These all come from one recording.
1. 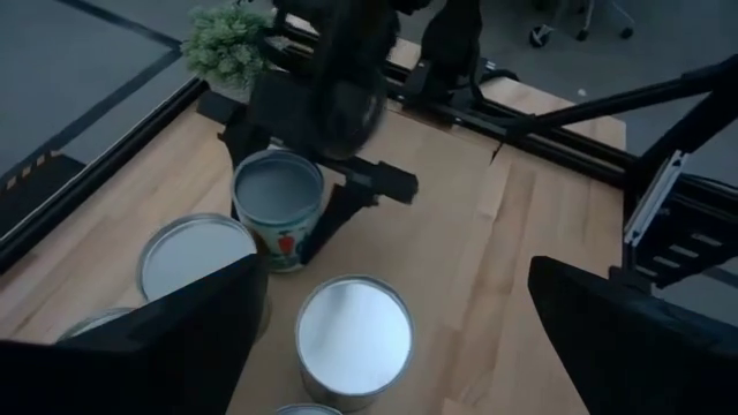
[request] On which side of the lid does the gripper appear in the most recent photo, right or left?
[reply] right
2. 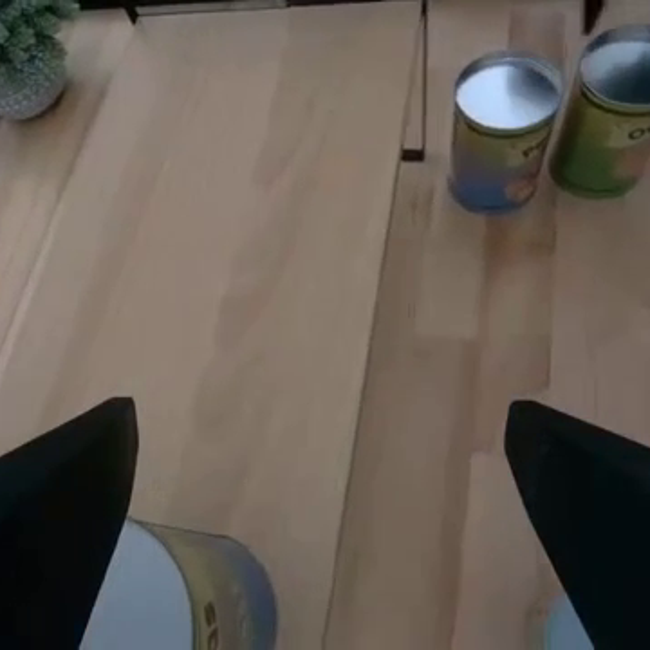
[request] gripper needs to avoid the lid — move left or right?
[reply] left
